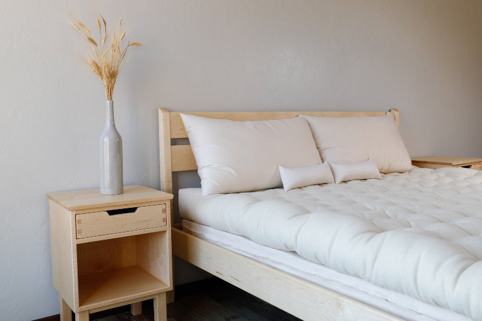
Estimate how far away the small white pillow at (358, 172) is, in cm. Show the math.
Edges: (332, 173), (378, 169)
Actual size ≈ 25.8 cm
Apparent size = √((378 − 332)² + (173 − 169)²) = 46 px
Focal length ≈ 430 px
Distance = focal length × actual size / apparent size = 430 × 25.8 / 46 = 241.2 cm
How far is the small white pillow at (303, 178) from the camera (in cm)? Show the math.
Edges: (280, 178), (331, 170)
Actual size ≈ 26.1 cm
Apparent size = √((331 − 280)² + (178 − 170)²) = 52 px
Distance = focal length × actual size / apparent size = 430 × 26.1 / 52 = 215.8 cm
